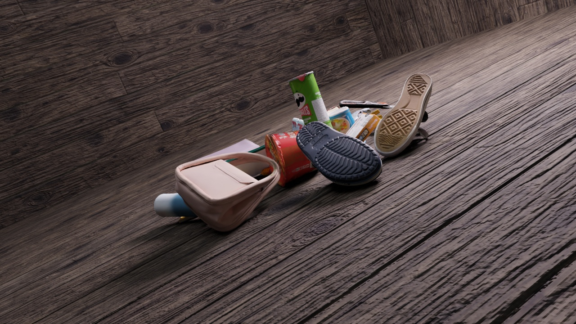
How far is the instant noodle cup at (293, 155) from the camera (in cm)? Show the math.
Edge pixels: (275, 133), (296, 178)
Actual span across the view ≈ 12.7 cm
Apparent span = √((296 − 275)² + (178 − 133)²) = 50 px
Focal length ≈ 410 px
Depth = focal length × actual span / apparent span = 410 × 12.7 / 50 = 104.1 cm
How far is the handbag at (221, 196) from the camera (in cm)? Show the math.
Edge pixels: (175, 175), (280, 175)
Actual span across the view ≈ 24.2 cm
Apparent span = 280 − 175 = 105 px
Depth = focal length × actual span / apparent span = 410 × 24.2 / 105 = 94.5 cm
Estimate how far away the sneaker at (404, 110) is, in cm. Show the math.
Edge pixels: (430, 77), (380, 154)
Actual span across the view ≈ 21.8 cm
Apparent span = √((430 − 380)² + (154 − 77)²) = 92 px
Depth = focal length × actual span / apparent span = 410 × 21.8 / 92 = 97.2 cm
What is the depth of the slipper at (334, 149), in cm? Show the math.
Edge pixels: (296, 136), (380, 174)
Actual span across the view ≈ 20.2 cm
Apparent span = √((380 − 296)² + (174 − 136)²) = 92 px
Depth = focal length × actual span / apparent span = 410 × 20.2 / 92 = 90.0 cm
